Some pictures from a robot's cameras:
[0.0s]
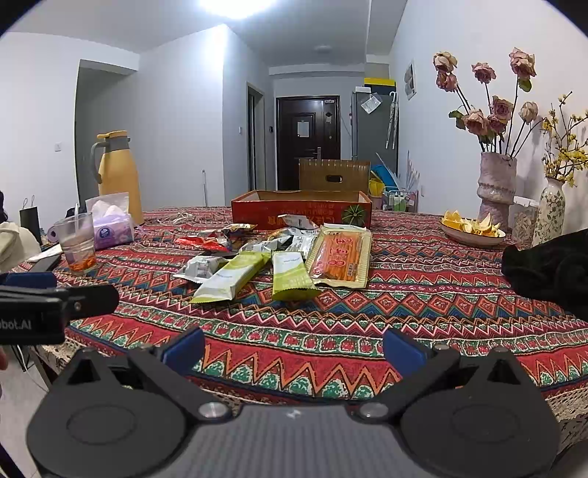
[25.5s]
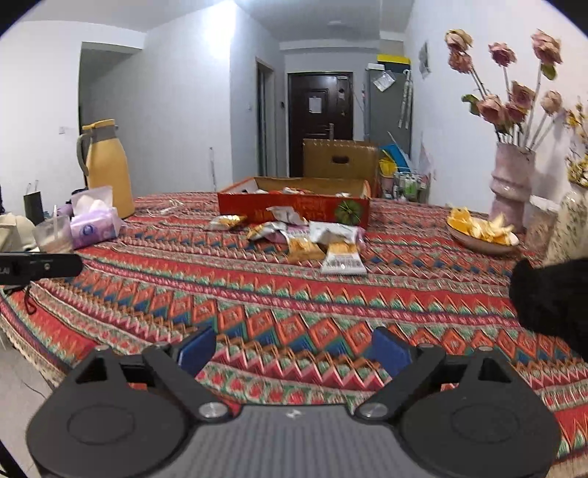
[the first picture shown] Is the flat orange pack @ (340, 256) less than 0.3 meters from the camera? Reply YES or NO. NO
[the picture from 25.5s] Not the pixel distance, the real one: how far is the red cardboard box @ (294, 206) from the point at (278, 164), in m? As the crow flies, the red cardboard box @ (294, 206) to the point at (278, 164) is 4.269 meters.
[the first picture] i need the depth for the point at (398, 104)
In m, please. The point at (398, 104) sits 2.639 meters from the camera.
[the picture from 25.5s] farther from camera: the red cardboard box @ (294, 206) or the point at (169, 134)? Of the red cardboard box @ (294, 206) and the point at (169, 134), the one sitting further away is the point at (169, 134).
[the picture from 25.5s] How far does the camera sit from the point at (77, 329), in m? The point at (77, 329) has a depth from the camera of 0.264 meters.
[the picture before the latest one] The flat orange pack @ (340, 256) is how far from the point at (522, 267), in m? The real-world distance between the point at (522, 267) and the flat orange pack @ (340, 256) is approximately 0.301 meters.
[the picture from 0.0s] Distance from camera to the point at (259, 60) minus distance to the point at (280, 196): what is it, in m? From the camera, the point at (259, 60) is more distant than the point at (280, 196) by 2.673 meters.
